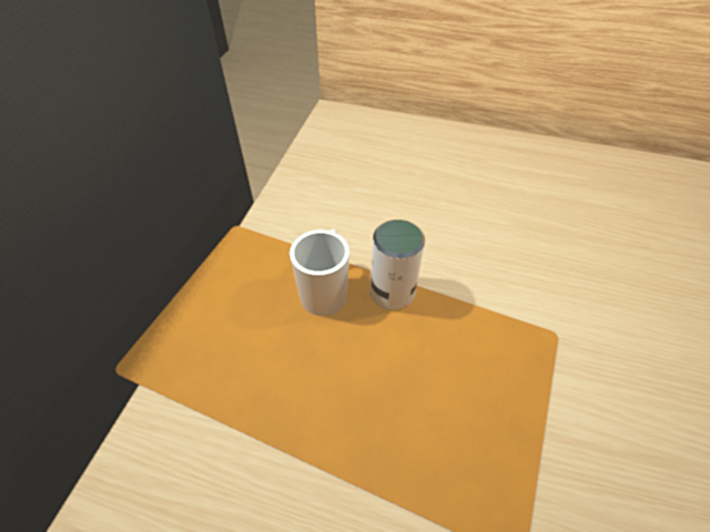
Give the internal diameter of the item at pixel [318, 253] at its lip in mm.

66

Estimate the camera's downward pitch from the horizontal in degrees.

51

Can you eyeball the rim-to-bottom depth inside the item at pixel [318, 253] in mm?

92

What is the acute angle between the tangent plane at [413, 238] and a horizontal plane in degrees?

0

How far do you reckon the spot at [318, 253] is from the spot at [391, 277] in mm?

113

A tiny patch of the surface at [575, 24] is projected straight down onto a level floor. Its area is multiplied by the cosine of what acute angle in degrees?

90

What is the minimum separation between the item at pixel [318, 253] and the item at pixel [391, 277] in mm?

30

